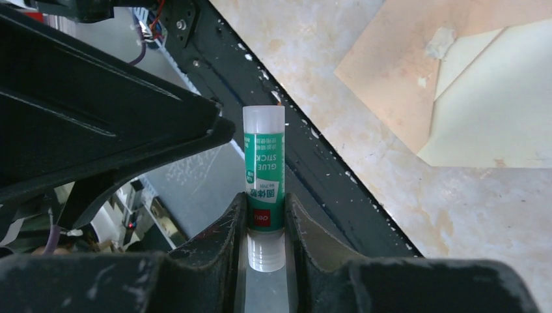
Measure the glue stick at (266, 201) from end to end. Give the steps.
Physical size ≈ 8.2 cm
Opposite edges: (263, 106), (269, 271)
Size in the image = sqrt((269 - 263)^2 + (271 - 106)^2) = 165 px
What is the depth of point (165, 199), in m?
0.664
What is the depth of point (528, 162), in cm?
20.8
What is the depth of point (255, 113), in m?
0.126
